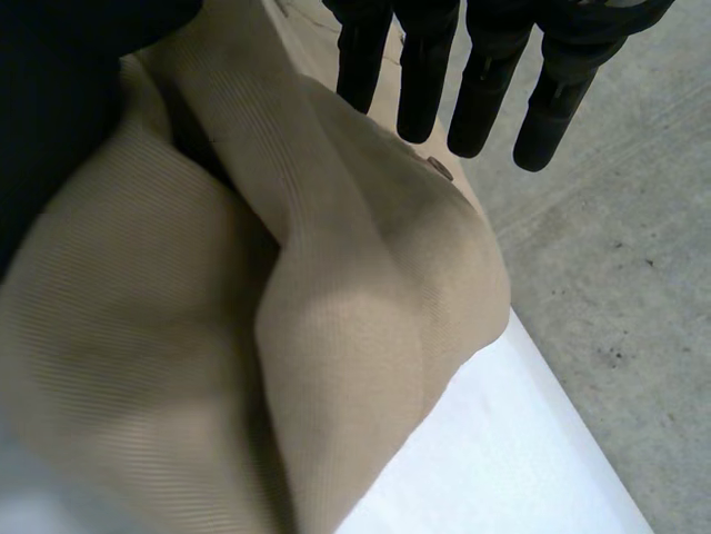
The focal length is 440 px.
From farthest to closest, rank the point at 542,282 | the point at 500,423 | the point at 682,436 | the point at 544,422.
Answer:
the point at 542,282, the point at 682,436, the point at 544,422, the point at 500,423

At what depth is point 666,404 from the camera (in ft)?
1.629

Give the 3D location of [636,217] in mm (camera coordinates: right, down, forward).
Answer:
(353, -57, 539)

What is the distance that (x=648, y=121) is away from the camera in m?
0.547

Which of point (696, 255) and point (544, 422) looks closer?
point (544, 422)

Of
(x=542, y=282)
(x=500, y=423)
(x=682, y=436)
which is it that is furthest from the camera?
(x=542, y=282)

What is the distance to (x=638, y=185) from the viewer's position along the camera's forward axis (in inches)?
21.38

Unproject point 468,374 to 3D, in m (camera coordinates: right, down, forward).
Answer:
(0.072, 0.069, 0.272)

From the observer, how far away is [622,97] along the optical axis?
0.566m

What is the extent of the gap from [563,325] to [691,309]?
13.6 cm

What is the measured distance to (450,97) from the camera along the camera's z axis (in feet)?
2.286

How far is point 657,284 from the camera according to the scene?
518 millimetres

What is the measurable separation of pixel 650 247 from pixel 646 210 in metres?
0.046

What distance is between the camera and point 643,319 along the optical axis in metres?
0.520

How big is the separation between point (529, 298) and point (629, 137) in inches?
9.51

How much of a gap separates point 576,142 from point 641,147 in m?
0.077

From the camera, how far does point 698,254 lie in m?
0.501

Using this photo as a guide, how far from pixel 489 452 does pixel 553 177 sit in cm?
47.6

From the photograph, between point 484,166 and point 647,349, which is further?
point 484,166

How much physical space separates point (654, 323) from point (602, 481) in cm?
20.7

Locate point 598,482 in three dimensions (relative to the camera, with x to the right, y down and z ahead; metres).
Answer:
(0.225, 0.200, 0.396)

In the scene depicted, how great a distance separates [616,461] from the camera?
513mm

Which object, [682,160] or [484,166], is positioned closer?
[682,160]
